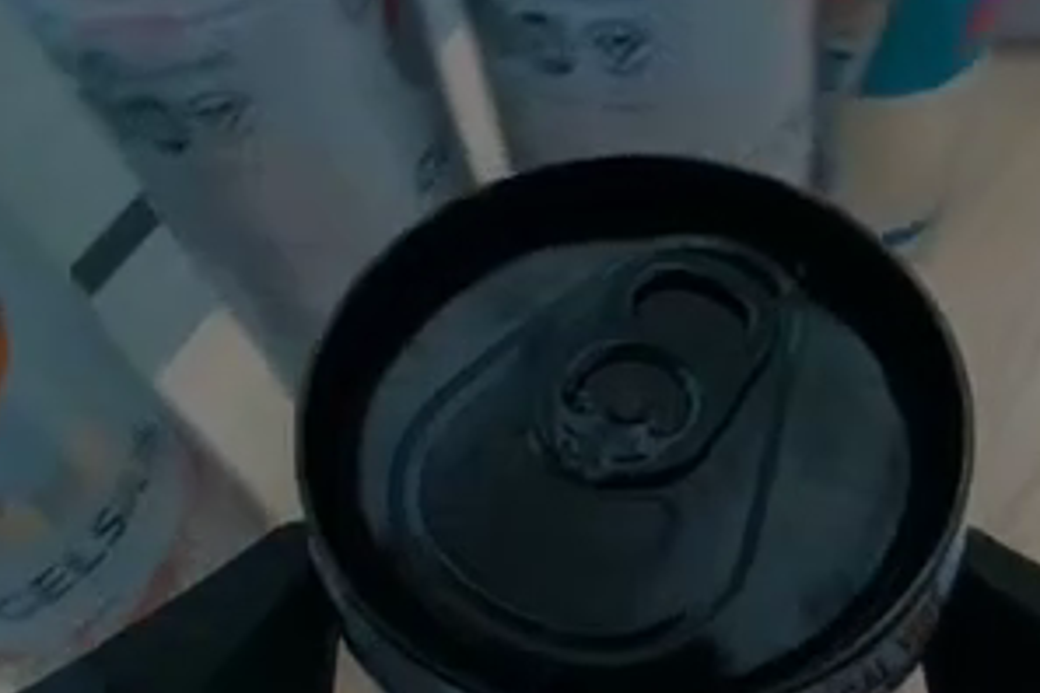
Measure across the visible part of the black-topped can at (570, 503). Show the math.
True span: about 5.3 cm
Edge pixels: (317, 357), (895, 692)
Span in pixels = sqrt((895 - 317)^2 + (692 - 357)^2) = 668 px
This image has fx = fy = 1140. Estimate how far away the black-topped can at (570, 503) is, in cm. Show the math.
Distance from the camera = focal length * true span / span in pixels = 1140 * 5.3 / 668 = 9.0 cm
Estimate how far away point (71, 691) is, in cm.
7.0
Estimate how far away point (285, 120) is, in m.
0.166
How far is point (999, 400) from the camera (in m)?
0.266
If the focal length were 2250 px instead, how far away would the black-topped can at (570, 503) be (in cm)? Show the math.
Distance from the camera = focal length * true span / span in pixels = 2250 * 5.3 / 668 = 17.9 cm
